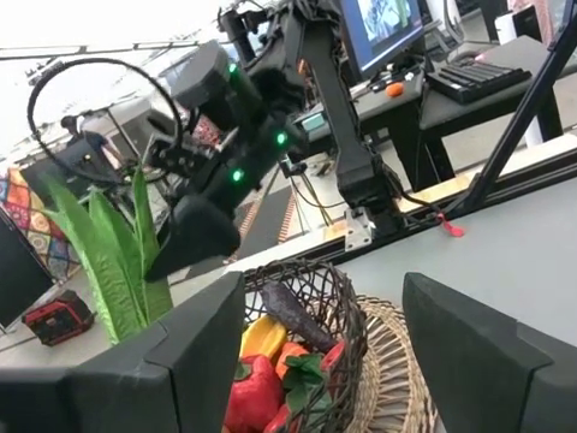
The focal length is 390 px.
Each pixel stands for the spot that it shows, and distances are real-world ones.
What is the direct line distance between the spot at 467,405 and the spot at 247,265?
Roughly 80.4cm.
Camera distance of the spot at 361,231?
About 71.1cm from the camera.
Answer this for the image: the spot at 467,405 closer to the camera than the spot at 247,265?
yes
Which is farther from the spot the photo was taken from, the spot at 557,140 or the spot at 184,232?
The spot at 557,140 is the more distant one.
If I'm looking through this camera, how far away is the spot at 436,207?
Maybe 65.6cm.
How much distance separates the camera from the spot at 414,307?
Somewhere near 9.7cm.
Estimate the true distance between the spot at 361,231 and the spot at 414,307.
It comes to 62.2cm.
